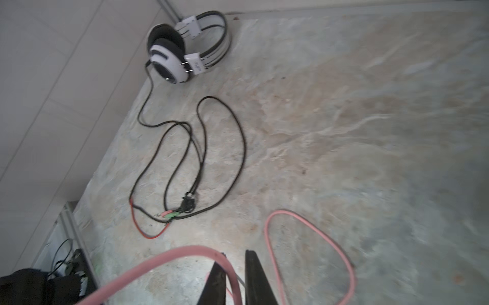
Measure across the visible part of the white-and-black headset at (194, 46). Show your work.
Actual size ≈ 20.1 cm
Edge pixels: (149, 58), (230, 37)
Size in pixels = √((230 - 149)² + (58 - 37)²) = 84 px
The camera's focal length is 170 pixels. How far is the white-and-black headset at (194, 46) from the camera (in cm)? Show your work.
Distance from the camera = focal length × actual size / size in pixels = 170 × 20.1 / 84 = 40.7 cm
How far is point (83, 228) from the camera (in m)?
0.51
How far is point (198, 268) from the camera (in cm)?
30.4
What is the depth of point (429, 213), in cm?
19.1
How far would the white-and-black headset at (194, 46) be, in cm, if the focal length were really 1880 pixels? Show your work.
Distance from the camera = focal length × actual size / size in pixels = 1880 × 20.1 / 84 = 449.9 cm
